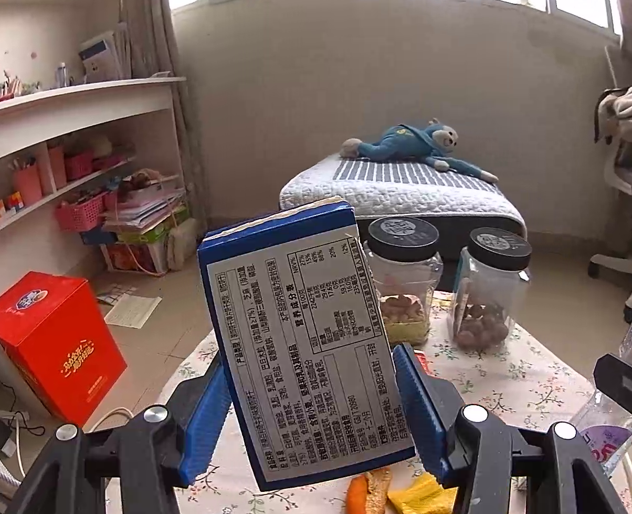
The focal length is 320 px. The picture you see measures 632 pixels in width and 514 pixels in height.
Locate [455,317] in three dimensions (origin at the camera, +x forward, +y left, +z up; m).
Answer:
(0.436, -0.203, -0.087)

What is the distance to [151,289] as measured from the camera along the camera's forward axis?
108.0cm

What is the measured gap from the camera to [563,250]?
1169mm

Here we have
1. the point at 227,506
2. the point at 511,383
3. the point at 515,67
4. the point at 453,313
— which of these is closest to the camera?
the point at 227,506

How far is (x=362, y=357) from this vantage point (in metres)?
0.099

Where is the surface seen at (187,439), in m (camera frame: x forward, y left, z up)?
(0.069, 0.033, -0.046)

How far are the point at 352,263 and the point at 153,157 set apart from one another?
136.2 centimetres

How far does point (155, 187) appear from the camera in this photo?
1.069m

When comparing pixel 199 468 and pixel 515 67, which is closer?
pixel 199 468

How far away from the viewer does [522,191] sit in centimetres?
112.3

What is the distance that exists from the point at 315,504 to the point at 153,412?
0.871 feet

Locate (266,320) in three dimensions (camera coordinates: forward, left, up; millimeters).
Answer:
(101, 16, -20)

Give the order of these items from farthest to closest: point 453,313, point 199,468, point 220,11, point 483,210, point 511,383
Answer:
point 220,11, point 483,210, point 453,313, point 511,383, point 199,468

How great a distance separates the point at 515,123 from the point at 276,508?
135.0 cm

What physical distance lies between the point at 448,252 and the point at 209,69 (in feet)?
3.708

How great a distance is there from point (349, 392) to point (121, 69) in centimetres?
140.7

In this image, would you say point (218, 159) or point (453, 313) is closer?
point (453, 313)

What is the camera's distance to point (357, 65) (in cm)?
103.2

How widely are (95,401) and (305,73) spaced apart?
1.246 m

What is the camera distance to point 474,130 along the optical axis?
3.477 ft

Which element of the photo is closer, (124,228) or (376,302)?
(376,302)

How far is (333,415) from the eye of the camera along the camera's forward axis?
0.095 meters

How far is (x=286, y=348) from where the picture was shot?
9.9 cm
